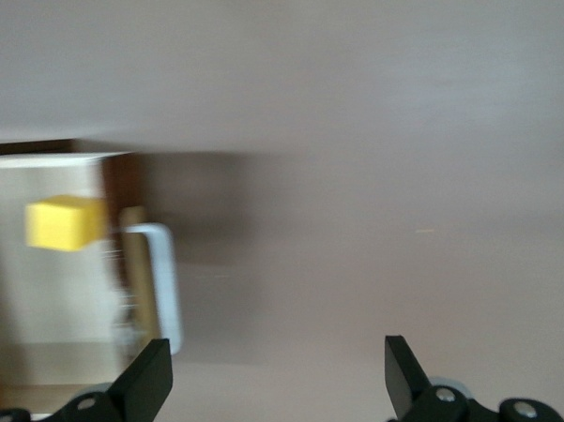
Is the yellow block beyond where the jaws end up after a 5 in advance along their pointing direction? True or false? True.
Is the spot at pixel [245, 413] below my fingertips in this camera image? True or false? True.
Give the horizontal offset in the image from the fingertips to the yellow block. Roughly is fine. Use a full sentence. For the fingers to line up with the yellow block, the hand should shift 10 in left.
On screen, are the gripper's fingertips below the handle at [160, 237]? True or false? True.
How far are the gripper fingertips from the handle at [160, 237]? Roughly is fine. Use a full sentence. From the end effector fingertips to the handle it is 15 in.
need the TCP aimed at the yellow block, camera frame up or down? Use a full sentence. As shown by the wrist cam, the gripper reaches the yellow block in aim by moving up.
